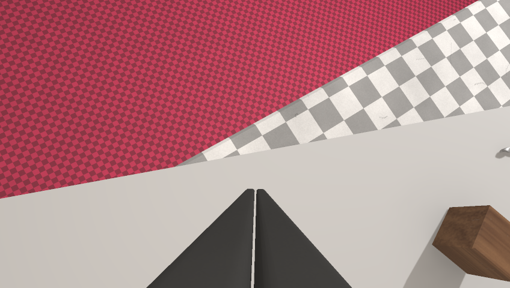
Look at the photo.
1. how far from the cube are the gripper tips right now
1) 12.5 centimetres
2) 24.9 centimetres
1
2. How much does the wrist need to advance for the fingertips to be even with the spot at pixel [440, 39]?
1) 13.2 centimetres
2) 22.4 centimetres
1
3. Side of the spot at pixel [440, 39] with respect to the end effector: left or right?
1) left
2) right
2
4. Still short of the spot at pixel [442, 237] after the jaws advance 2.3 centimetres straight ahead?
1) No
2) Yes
2
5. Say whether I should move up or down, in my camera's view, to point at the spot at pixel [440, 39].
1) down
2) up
2
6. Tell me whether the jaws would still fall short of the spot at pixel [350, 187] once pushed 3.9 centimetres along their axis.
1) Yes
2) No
1
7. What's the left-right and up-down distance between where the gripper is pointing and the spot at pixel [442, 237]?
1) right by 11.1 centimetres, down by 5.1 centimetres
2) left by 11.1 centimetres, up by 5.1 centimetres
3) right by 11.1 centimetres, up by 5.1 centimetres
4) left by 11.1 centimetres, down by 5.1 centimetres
1
